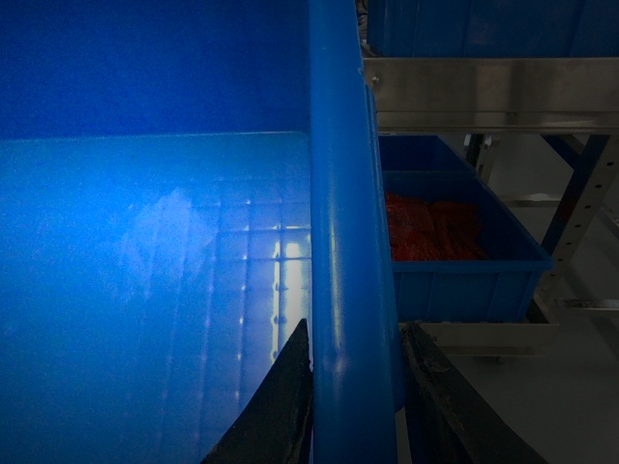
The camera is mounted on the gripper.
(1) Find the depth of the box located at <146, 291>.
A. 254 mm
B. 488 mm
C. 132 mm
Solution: A. 254 mm
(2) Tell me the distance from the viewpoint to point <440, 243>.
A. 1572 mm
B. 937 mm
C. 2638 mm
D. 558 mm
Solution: B. 937 mm
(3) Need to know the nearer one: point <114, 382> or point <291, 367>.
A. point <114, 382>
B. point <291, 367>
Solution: B. point <291, 367>
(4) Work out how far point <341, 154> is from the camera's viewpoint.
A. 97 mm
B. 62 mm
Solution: A. 97 mm
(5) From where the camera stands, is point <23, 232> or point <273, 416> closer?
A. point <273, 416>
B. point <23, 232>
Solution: A. point <273, 416>
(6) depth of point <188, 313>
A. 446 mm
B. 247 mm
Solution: B. 247 mm
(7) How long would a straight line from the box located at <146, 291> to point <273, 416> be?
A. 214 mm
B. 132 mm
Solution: A. 214 mm
